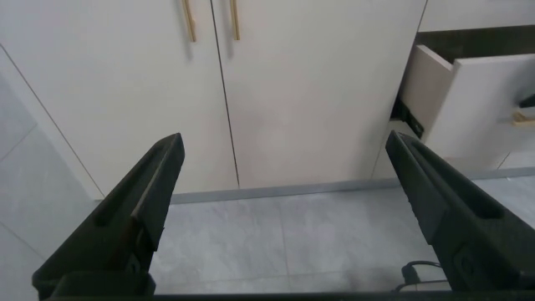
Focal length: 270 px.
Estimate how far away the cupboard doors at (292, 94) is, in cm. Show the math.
True span ≈ 41.6 cm
Edges: (226, 94), (395, 94)
Apparent span = 395 - 226 = 169 px
Distance from the camera = focal length * true span / apparent span = 270 * 41.6 / 169 = 66.5 cm
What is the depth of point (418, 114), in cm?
63.4
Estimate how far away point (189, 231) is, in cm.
89.3
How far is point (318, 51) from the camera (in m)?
0.585
